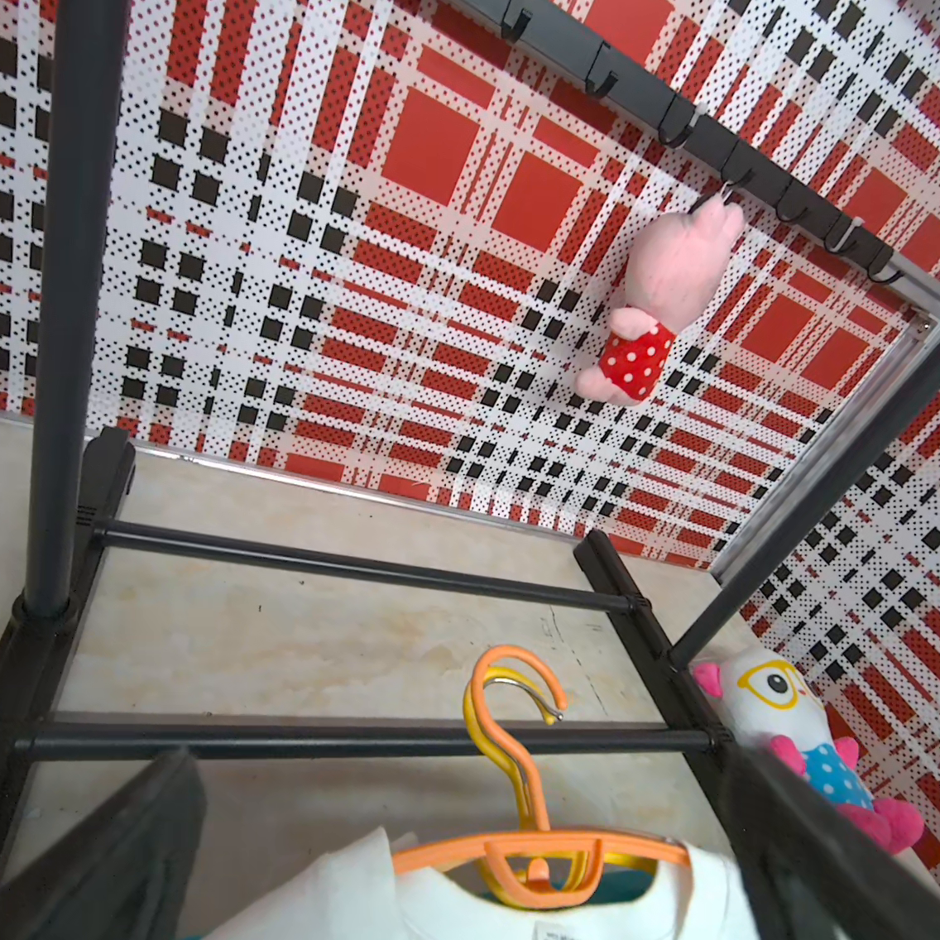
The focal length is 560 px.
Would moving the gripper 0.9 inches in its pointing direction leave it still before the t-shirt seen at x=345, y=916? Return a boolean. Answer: true
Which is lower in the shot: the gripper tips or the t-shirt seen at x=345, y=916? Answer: The t-shirt seen at x=345, y=916 is lower in the shot.
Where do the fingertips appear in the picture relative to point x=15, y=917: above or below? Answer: The fingertips appear above point x=15, y=917 in the picture.
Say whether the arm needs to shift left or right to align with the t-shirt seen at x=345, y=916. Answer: Left for the t-shirt seen at x=345, y=916.
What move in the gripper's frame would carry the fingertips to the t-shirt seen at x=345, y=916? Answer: The gripper should go 1.6 inches left, 5.4 inches down and 1.8 inches forward.
